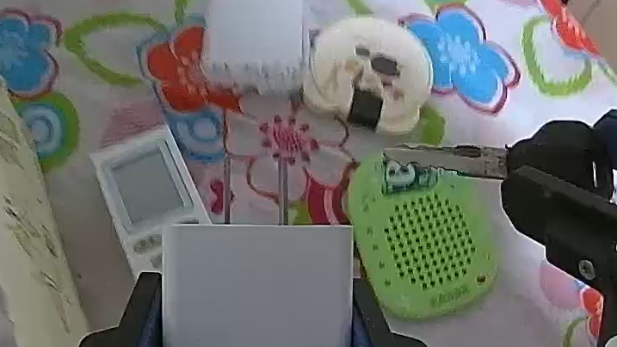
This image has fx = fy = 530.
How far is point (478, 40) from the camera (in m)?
0.33
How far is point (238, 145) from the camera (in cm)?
28.7
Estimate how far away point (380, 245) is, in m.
0.26
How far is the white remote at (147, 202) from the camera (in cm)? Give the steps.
Real size ≈ 4.3 cm
Edge pixels: (112, 217), (193, 184)
Size in the image = √((193 − 112)² + (217 − 184)²) = 87 px
Distance = focal length × real size ÷ size in the image = 530 × 4.3 ÷ 87 = 26.2 cm
